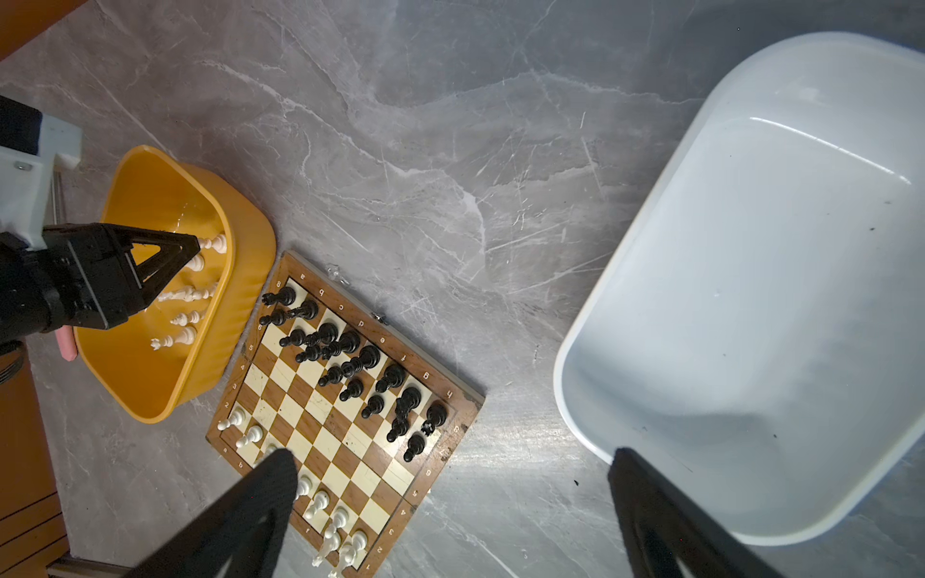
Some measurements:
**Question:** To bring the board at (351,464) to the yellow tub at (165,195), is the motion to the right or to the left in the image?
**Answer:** left

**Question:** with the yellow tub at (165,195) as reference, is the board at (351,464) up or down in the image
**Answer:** down

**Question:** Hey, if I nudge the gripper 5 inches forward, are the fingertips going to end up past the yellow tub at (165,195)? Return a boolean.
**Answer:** false

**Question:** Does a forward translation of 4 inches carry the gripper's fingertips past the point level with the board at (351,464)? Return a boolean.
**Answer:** false

